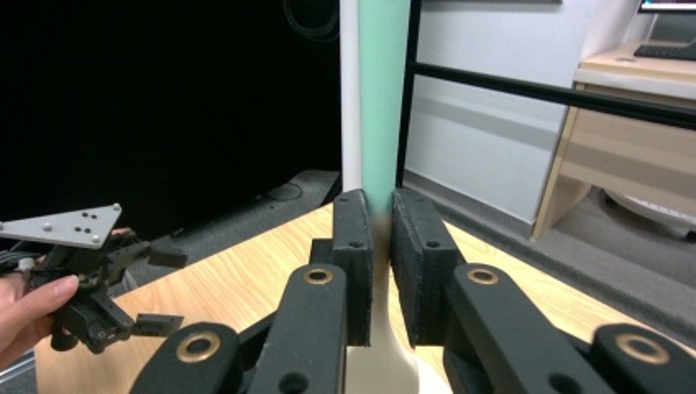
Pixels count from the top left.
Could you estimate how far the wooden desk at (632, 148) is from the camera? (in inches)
approx. 45.4 in

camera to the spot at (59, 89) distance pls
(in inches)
approx. 41.6 in

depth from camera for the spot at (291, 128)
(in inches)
approx. 66.0 in

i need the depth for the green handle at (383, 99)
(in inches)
approx. 3.4 in

